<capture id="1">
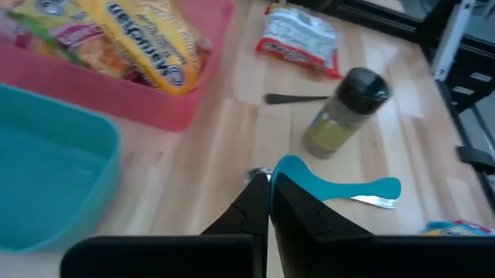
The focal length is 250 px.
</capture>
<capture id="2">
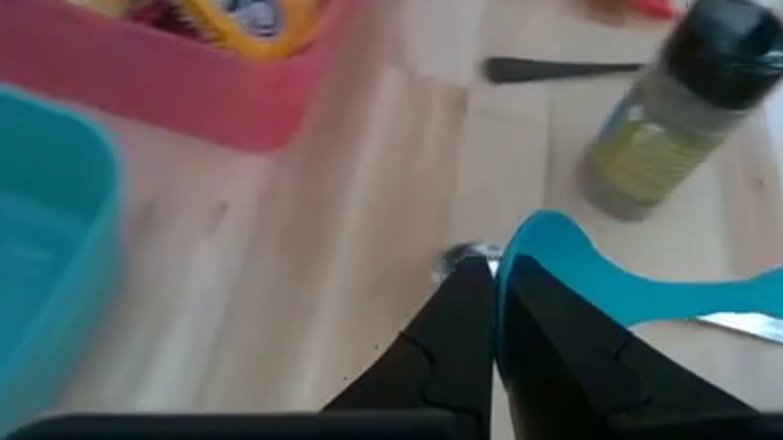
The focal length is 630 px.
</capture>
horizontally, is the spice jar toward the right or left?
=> Right.
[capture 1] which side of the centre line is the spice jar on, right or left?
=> Right.
